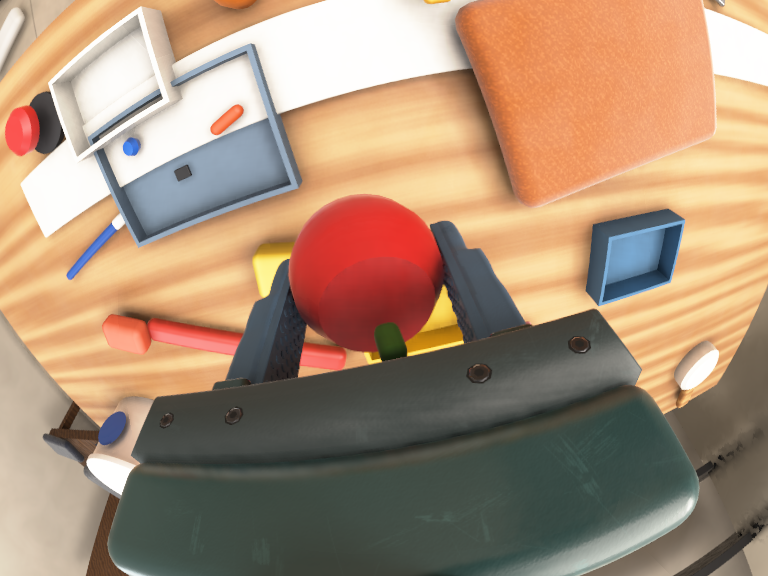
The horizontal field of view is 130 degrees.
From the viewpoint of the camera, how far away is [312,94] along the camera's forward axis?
7.92 inches

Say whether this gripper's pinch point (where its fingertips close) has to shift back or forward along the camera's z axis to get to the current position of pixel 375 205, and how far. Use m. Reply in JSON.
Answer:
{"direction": "back", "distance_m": 0.039}

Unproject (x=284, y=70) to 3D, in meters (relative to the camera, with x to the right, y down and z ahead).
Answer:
(-0.067, -0.147, 0.190)

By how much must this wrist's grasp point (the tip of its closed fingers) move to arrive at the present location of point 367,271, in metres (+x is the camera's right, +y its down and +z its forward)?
(0.002, 0.008, -0.049)

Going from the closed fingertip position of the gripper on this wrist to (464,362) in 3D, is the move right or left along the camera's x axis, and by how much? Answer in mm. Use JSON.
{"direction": "right", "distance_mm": 22}

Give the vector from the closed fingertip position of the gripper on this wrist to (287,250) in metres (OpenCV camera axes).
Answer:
(-0.068, -0.016, 0.103)

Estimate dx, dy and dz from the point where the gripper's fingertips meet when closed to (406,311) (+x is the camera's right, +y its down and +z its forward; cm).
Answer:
(1.5, 2.1, -3.7)

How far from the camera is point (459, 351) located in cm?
6.4

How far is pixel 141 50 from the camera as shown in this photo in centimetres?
16.4

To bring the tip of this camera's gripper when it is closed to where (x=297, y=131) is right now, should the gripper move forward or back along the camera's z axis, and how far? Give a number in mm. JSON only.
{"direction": "forward", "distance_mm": 70}

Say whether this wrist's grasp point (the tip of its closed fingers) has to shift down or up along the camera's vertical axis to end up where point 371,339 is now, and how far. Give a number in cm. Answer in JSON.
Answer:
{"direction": "down", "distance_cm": 3.1}

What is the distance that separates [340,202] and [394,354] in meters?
0.06

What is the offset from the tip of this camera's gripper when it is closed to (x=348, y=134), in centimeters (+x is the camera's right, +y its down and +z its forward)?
(-1.9, -9.7, 7.5)

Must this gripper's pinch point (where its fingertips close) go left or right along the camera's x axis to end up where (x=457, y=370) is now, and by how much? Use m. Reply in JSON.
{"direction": "right", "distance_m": 0.021}

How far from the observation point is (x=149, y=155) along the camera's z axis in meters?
0.21

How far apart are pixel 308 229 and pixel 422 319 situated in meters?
0.05

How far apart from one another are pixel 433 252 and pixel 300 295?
4.8 cm

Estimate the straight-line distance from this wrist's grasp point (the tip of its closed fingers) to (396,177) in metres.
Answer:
0.12

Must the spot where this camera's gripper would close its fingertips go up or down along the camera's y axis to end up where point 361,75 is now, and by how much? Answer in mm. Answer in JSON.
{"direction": "up", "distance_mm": 129}

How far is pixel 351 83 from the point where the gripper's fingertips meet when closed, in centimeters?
13.4
